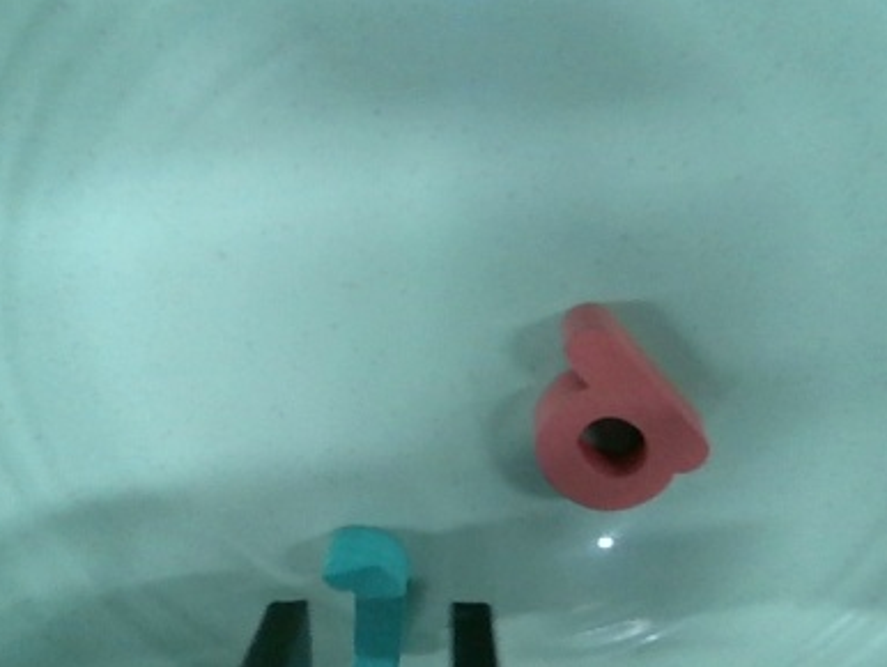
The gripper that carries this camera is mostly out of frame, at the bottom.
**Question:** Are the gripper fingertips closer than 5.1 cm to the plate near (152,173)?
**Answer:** no

